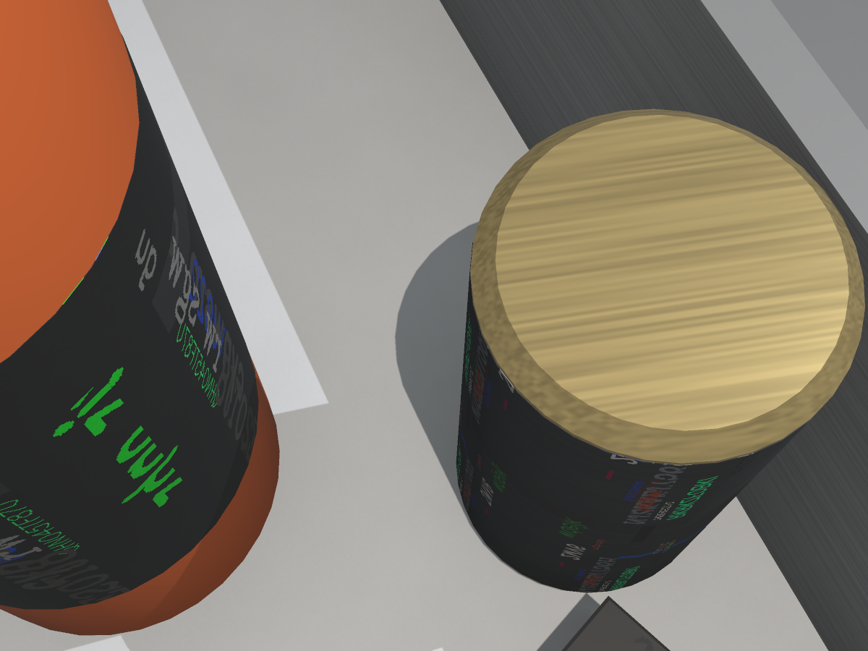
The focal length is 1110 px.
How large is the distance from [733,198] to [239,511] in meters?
0.137

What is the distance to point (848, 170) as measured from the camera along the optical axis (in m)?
0.192

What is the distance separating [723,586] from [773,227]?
5.07 inches

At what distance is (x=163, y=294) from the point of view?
17.2 centimetres

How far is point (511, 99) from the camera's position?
0.330m

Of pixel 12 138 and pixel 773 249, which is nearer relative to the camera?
pixel 12 138

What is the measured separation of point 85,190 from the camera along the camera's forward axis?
13.7cm

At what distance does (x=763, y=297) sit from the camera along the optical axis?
180mm

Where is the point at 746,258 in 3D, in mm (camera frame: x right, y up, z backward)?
(52, 11, -182)

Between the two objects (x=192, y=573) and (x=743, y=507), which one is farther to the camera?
(x=743, y=507)

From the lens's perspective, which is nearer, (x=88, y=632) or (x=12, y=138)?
(x=12, y=138)

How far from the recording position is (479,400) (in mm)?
206

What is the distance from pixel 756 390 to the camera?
17.3cm

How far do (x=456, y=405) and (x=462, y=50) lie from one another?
0.118 meters

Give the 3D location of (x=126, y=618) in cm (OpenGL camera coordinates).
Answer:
(-7.3, -7.0, -26.2)

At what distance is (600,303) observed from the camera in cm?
17.9

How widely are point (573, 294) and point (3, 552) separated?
108 mm
